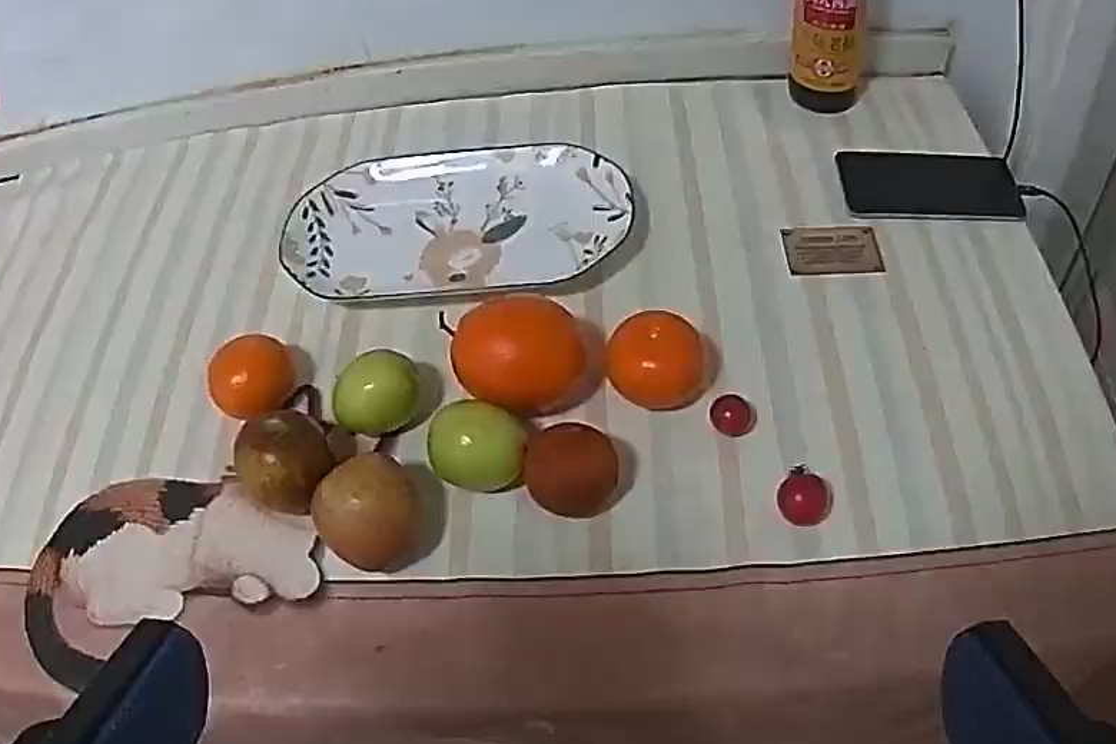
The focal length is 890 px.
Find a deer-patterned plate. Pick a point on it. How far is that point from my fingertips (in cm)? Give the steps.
Where the fingertips would meet: pixel (581, 617), depth ≈ 12.9 cm
Deer-patterned plate: pixel (488, 219), depth ≈ 68.0 cm
Forward = object depth - fingertip depth = 68.0 - 12.9 = 55.1 cm
Right of the fingertips ≈ -6.8 cm
Down from the fingertips ≈ -15.6 cm
Total distance = sqrt(forward^2 + right^2 + down^2) = sqrt(55.1^2 + (-6.8)^2 + (-15.6)^2) = 57.7 cm
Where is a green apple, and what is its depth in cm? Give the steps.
Pixel: (472, 438)
Edges: (428, 436), (522, 454)
Apparent size = sqrt((522 - 428)^2 + (454 - 436)^2) = 96 px
True size ≈ 5.7 cm
Depth = focal length * true size / apparent size = 890 * 5.7 / 96 = 52.8 cm
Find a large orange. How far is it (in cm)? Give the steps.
Pixel: (520, 354)
Edges: (451, 354), (587, 354)
Apparent size = 587 - 451 = 136 px
True size ≈ 8.4 cm
Depth = focal length * true size / apparent size = 890 * 8.4 / 136 = 55.0 cm
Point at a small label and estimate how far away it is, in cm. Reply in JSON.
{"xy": [813, 251], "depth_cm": 64.2}
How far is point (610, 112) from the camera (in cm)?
75.9
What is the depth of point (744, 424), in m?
0.546
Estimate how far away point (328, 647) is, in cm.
48.8
